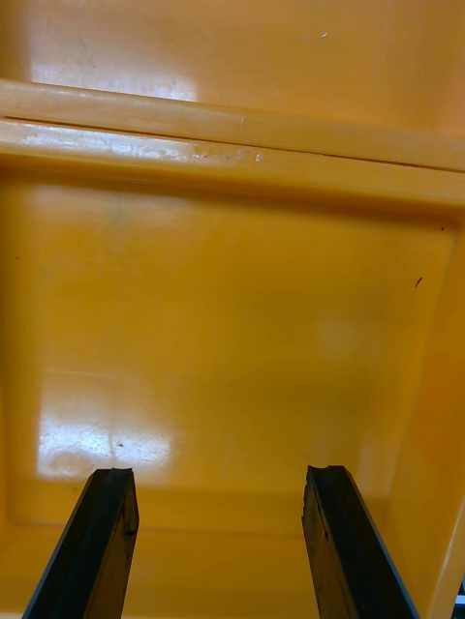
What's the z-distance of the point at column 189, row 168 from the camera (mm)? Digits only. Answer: 176
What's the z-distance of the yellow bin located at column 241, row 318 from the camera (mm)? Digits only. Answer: 261
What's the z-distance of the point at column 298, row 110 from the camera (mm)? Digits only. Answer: 230
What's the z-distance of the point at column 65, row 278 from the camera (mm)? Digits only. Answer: 249
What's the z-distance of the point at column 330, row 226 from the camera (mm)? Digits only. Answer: 247
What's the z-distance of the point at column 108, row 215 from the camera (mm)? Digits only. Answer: 240
